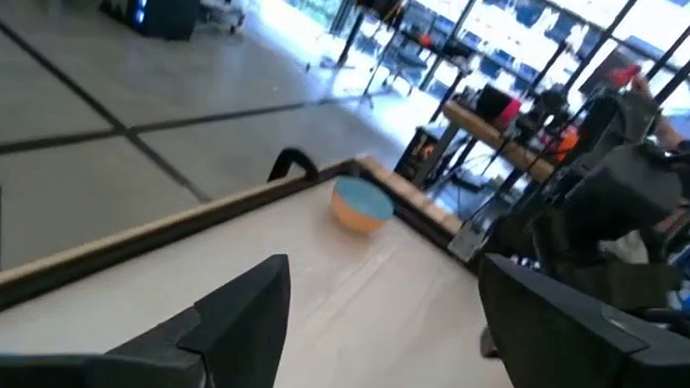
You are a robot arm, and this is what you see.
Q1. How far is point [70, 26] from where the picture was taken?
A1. Looks like 308.7 centimetres.

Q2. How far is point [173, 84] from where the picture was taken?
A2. Looks like 306.2 centimetres.

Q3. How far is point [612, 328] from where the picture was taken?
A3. Looks like 6.4 centimetres.

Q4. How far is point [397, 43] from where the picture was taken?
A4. Looks like 473.6 centimetres.

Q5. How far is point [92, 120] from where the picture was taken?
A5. Looks like 224.4 centimetres.

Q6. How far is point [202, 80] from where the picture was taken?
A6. Looks like 334.3 centimetres.

